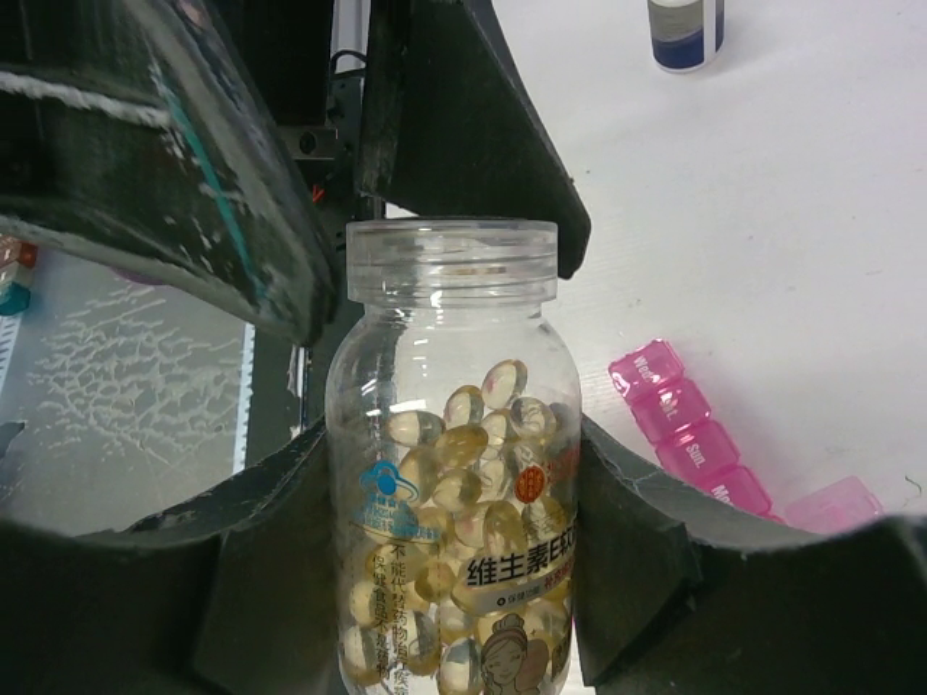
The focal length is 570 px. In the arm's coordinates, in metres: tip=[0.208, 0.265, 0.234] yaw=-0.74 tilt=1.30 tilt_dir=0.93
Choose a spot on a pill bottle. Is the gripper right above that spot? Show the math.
Pill bottle: pixel (452, 391)
Going straight down, the gripper lands at: (456, 413)
Error right in the picture ~ 0.021 m
Error up in the picture ~ -0.014 m, after correcting for the viewing angle (in raw pixels, the point is above the landing spot)
Picture right, in the arm's axes = (cos(yaw), sin(yaw)) = (cos(-0.74), sin(-0.74)) = (0.738, -0.674)
Picture up, in the arm's axes = (-sin(yaw), cos(yaw)) = (0.674, 0.738)
Move = error right * picture right + error up * picture up = 0.021 * (0.738, -0.674) + (-0.014) * (0.674, 0.738) = (0.006, -0.024) m
Target = tip + move = (0.208, 0.265) + (0.006, -0.024) = (0.214, 0.241) m
Length of the move = sqrt(0.006**2 + (-0.024)**2) = 0.025 m
Lined up (within 0.02 m)? 0.025 >= 0.02, so no
